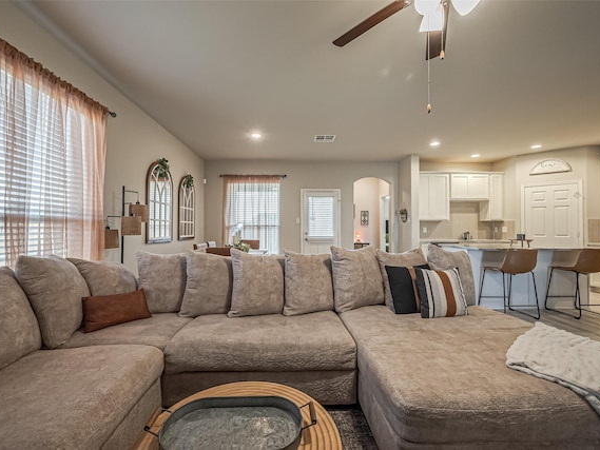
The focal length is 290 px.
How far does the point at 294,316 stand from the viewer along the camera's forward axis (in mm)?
2218

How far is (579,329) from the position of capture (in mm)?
3411

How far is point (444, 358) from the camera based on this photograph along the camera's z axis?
1.49 metres

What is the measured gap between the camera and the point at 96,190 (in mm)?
2686

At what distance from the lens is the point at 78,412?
1042mm

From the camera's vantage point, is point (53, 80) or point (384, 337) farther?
point (53, 80)

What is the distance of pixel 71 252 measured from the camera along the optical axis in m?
2.42

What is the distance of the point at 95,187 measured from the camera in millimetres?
2673

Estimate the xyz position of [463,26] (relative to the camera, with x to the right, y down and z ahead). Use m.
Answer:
(1.22, -1.48, 2.18)

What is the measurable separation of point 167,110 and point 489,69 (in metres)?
3.66

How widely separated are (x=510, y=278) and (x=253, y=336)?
3853 mm

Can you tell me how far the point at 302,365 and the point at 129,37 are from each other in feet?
9.14

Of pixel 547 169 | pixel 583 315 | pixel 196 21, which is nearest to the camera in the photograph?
pixel 196 21

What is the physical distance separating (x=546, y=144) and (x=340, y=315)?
5.78 meters

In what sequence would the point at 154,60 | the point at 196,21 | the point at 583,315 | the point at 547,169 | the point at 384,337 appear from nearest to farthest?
the point at 384,337 < the point at 196,21 < the point at 154,60 < the point at 583,315 < the point at 547,169

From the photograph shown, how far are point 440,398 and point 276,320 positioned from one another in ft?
3.87

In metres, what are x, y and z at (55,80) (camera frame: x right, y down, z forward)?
(-1.92, -1.13, 2.21)

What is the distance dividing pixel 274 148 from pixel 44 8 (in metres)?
3.79

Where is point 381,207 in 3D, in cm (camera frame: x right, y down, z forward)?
(247, -55, 888)

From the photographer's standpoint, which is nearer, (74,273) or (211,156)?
(74,273)

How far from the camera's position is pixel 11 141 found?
1861mm

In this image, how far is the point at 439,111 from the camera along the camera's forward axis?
3.82 meters

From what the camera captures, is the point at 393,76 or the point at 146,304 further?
the point at 393,76
